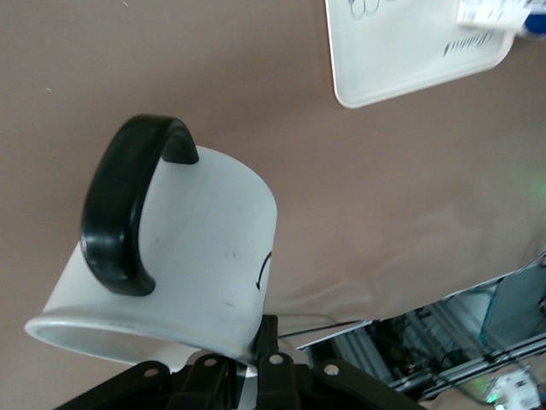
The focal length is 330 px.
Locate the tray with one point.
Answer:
(393, 50)

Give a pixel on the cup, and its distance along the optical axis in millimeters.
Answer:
[195,247], 126 millimeters

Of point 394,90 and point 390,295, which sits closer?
point 394,90

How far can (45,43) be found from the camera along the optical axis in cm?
39.1

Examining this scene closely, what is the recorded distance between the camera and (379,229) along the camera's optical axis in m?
0.685

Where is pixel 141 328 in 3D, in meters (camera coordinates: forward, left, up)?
(0.106, 0.042, -0.039)

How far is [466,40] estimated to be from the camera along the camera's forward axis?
1.689ft

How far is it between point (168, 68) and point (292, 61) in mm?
170

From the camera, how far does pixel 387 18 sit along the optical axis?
47.0cm

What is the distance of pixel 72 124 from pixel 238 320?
0.433 m

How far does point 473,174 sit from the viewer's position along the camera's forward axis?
2.198 feet

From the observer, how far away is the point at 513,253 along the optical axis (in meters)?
0.853

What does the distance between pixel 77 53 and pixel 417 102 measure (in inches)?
19.69

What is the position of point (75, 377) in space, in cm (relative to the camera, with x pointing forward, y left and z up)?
(69.2, 41.5, -36.2)

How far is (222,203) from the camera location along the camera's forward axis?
14.0 centimetres

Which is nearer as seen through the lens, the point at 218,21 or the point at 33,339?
the point at 218,21

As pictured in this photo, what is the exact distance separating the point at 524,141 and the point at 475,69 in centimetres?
22.5

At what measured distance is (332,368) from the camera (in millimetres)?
108

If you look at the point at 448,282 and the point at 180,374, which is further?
the point at 448,282
